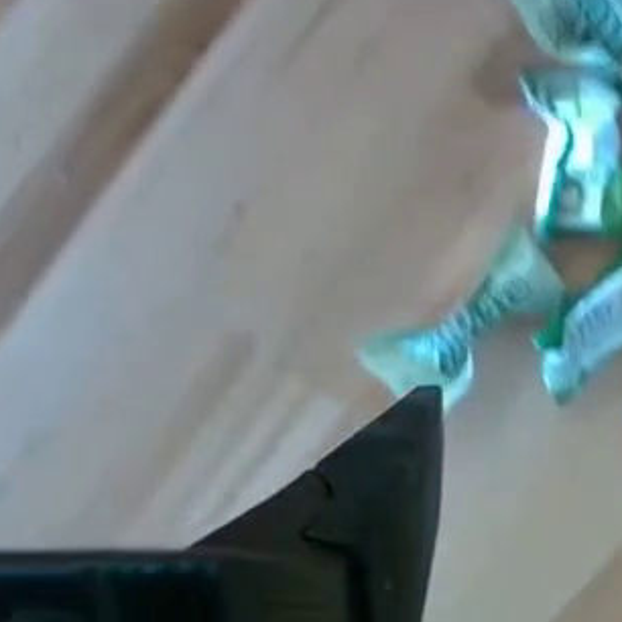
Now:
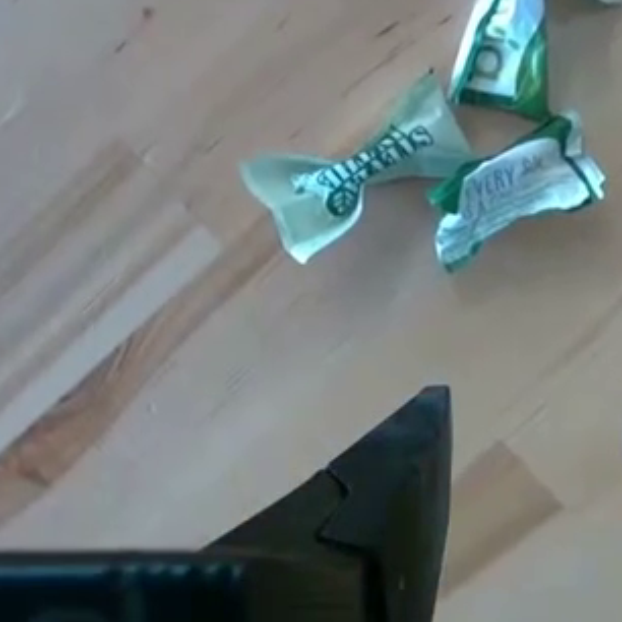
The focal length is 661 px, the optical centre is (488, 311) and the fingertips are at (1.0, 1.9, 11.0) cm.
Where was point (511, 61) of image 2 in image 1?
[592, 196]
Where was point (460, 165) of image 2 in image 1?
[558, 304]
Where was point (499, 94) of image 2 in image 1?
[585, 228]
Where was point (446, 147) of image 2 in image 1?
[542, 290]
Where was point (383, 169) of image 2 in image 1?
[486, 326]
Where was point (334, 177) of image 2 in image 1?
[441, 341]
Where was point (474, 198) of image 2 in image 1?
[577, 336]
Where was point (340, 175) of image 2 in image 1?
[446, 338]
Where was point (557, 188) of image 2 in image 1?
out of view
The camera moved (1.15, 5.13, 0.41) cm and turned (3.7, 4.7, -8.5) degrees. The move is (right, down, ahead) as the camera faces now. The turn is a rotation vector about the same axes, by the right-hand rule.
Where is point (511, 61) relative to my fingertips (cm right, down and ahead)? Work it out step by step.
Same point in image 1: (592, 196)
Lens distortion: small
Without the rotation = (592, 196) rotated by (-3.7, -4.7, 8.5) degrees = (549, 253)
Disparity in y = 253 - 61 = 192 px
Pixels from centre = 253 - 311 = -58 px
Depth = (focal length · move down - pixels from centre · move ahead) / disparity = (661 · 5.13 - (-58) · 0.41) / 192 = (3390.93 - (-23.78)) / 192 = 3414.71 / 192 = 17.8 cm
Right of the camera = (x - centre x) · depth / focal length = (511 - 488) · 17.8 / 661 = 0.6 cm
Down from the camera = (y - centre y) · depth / focal length = (61 - 311) · 17.8 / 661 = -6.7 cm
Offset = (right, down, depth) - fingertips = (0.6, -6.7, 17.8) - (1.0, 1.9, 11.0) = (-0.4, -8.6, 6.8) cm
Between the fingers? no
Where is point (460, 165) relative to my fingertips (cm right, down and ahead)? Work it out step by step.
Same point in image 1: (558, 304)
Lens distortion: small
Without the rotation = (558, 304) rotated by (-3.7, -4.7, 8.5) degrees = (501, 353)
Disparity in y = 353 - 165 = 188 px
Pixels from centre = 353 - 311 = 42 px
Depth = (focal length · move down - pixels from centre · move ahead) / disparity = (661 · 5.13 - 42 · 0.41) / 188 = (3390.93 - 17.22) / 188 = 3373.71 / 188 = 17.9 cm
Right of the camera = (x - centre x) · depth / focal length = (460 - 488) · 17.9 / 661 = -0.8 cm
Down from the camera = (y - centre y) · depth / focal length = (165 - 311) · 17.9 / 661 = -4.0 cm
Offset = (right, down, depth) - fingertips = (-0.8, -4.0, 17.9) - (1.0, 1.9, 11.0) = (-1.8, -5.9, 6.9) cm
Between the fingers? no
